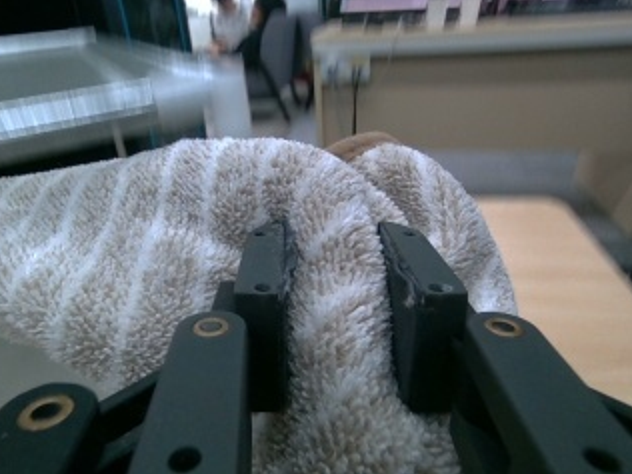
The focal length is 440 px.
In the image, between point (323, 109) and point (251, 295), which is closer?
point (251, 295)

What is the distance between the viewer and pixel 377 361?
83 mm

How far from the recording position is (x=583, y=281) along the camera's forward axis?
365mm

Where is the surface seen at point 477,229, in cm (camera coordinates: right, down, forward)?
(4.4, -0.2, 12.2)

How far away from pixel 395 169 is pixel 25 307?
10.7 cm

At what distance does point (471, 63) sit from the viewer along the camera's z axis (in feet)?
4.719

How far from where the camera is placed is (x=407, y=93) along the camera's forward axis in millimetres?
1505

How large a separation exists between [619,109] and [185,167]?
1.730 meters

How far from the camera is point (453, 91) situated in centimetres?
148.5

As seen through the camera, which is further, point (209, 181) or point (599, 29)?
point (599, 29)

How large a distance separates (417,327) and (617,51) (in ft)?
5.552

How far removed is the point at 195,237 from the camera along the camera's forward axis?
113 mm

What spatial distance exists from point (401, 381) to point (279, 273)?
1.19 inches

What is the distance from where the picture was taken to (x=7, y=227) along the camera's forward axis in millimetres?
129

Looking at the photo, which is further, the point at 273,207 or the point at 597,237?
the point at 597,237

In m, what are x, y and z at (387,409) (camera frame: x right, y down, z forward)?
(0.013, 0.031, 0.079)

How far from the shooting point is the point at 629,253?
5.223ft

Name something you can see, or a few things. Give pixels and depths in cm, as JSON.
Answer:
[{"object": "towel", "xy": [175, 257], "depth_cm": 10.9}, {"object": "wooden counter", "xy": [515, 87], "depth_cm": 145.6}]
